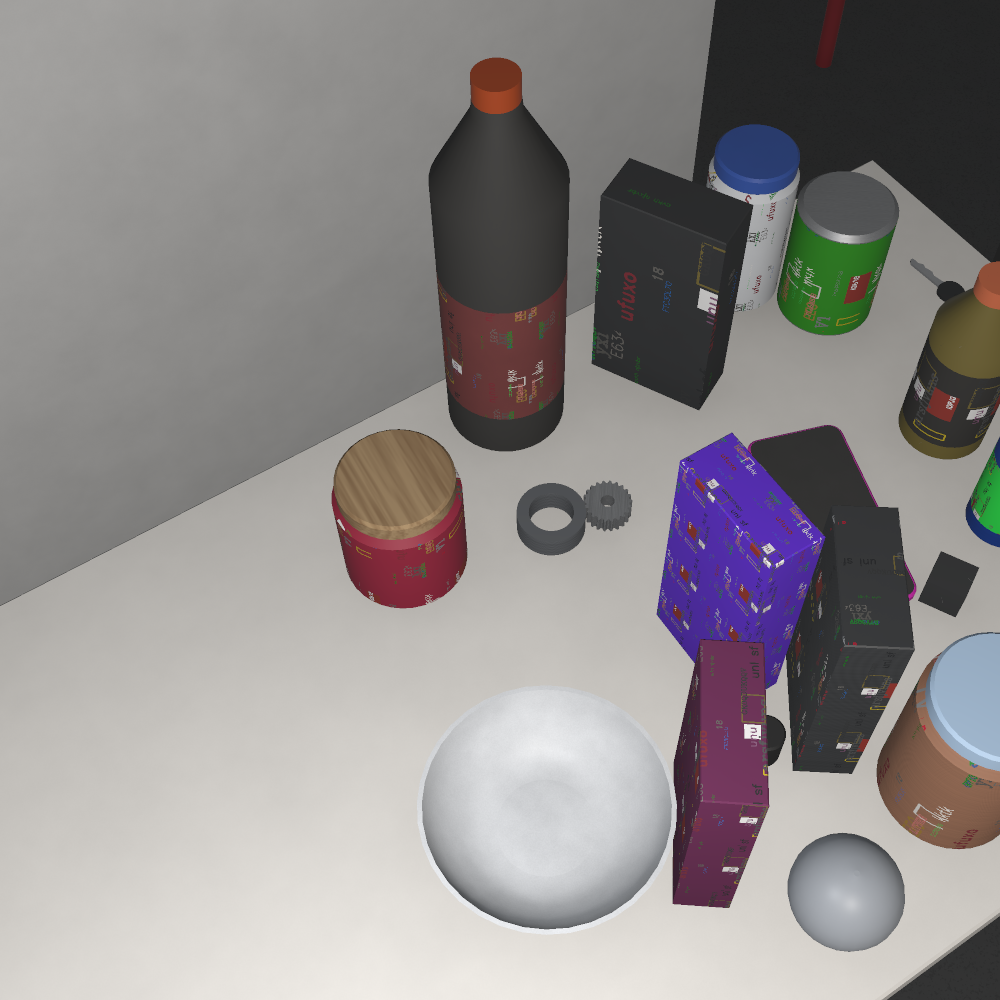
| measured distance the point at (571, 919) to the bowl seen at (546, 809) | 8 centimeters |
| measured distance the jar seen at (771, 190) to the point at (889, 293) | 18 centimeters |
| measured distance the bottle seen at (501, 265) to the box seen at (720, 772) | 34 centimeters |
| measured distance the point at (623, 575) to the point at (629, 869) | 22 centimeters |
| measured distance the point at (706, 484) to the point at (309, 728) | 32 centimeters |
